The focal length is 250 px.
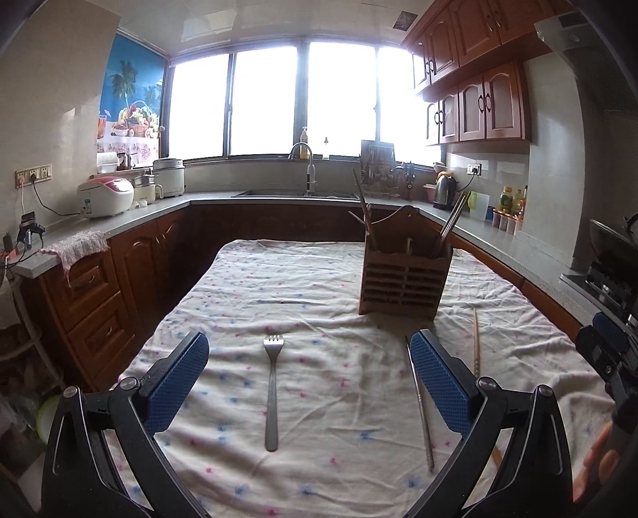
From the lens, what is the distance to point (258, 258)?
25.22 inches

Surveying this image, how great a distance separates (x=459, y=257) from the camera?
668 mm

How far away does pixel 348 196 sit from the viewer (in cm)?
165.2

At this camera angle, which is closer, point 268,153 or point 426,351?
point 426,351

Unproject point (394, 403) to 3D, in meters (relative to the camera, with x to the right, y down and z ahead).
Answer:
(0.101, 0.162, 0.235)

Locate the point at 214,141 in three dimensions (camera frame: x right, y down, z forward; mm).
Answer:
(-847, -1101, 1952)

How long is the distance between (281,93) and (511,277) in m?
2.14

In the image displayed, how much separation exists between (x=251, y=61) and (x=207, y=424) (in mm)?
2528

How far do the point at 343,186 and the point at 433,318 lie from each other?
1.61m

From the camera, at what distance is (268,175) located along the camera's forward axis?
1.89m

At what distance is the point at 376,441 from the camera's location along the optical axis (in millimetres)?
190

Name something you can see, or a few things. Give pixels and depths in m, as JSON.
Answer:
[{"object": "rice cooker", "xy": [106, 197], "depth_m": 0.902}, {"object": "metal chopstick", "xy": [421, 403], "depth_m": 0.229}, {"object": "wooden chopstick", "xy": [475, 341], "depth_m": 0.320}, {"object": "metal fork", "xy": [272, 389], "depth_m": 0.257}, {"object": "wooden utensil holder", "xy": [405, 277], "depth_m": 0.375}]

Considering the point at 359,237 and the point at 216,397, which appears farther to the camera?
the point at 359,237

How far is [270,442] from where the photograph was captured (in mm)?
189

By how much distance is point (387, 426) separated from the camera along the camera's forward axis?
8.08 inches

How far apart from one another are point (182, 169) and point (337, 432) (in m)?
1.94

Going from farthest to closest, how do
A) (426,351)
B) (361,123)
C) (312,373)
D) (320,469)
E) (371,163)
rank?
1. (361,123)
2. (371,163)
3. (312,373)
4. (320,469)
5. (426,351)

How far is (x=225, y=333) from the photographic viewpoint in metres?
0.35
